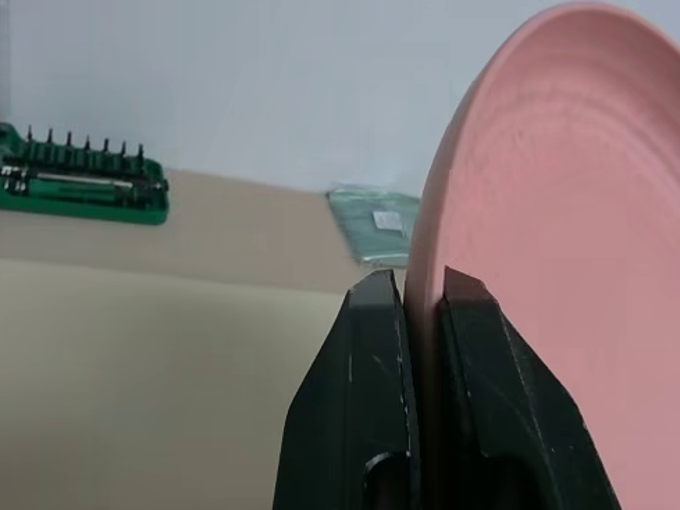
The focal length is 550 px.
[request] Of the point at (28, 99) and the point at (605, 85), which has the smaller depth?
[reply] The point at (605, 85)
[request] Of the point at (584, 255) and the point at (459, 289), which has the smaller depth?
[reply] The point at (459, 289)
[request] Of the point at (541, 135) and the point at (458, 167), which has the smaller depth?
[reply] The point at (458, 167)
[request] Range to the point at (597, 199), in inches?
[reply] 6.5 in
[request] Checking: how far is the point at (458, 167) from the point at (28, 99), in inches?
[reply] 21.5 in
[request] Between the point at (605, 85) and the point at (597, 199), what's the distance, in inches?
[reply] 1.4 in
